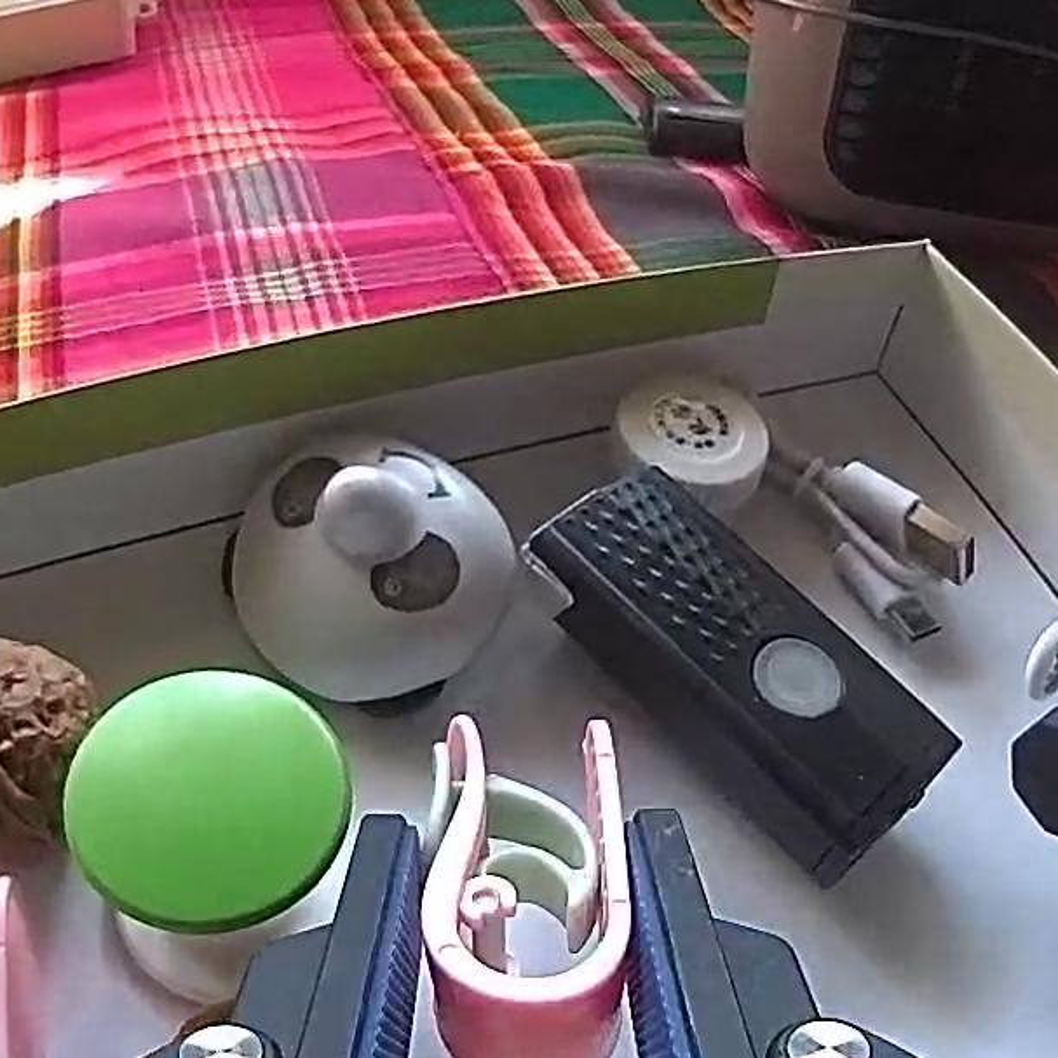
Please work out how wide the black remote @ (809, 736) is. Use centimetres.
approx. 2.8 cm
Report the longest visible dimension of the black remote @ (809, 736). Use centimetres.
approx. 6.4 cm
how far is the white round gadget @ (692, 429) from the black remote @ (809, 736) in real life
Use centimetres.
approx. 6.2 cm
